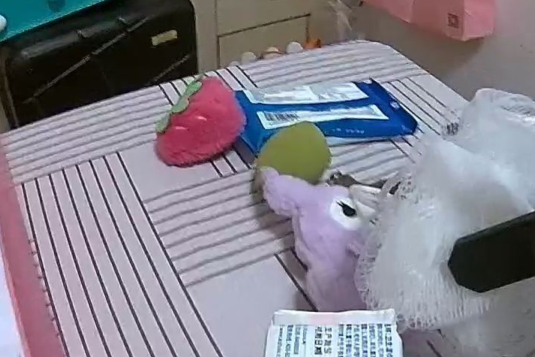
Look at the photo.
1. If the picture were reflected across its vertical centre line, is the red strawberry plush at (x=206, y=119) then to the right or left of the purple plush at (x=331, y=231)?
right
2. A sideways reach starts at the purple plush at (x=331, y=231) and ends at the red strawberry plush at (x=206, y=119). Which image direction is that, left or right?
left
